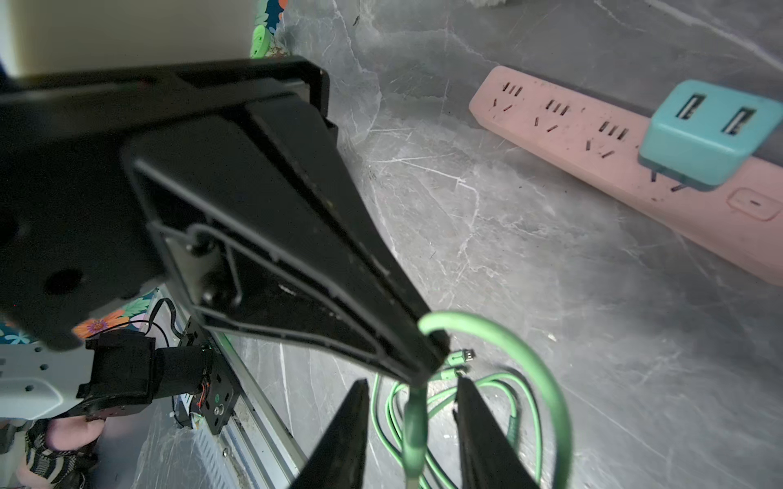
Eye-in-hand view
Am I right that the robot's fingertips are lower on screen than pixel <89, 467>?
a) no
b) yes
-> a)
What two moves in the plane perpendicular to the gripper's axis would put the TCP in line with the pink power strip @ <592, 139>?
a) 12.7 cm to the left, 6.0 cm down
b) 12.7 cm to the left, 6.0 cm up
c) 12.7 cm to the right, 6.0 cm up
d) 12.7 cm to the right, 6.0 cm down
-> c)
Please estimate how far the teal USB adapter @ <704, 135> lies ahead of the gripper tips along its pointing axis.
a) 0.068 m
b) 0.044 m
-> a)
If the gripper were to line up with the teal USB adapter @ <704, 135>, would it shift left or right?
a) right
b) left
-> a)
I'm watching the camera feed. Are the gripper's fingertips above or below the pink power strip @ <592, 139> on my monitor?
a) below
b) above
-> a)
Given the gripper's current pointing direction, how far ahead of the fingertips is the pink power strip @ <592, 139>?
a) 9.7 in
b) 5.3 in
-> b)
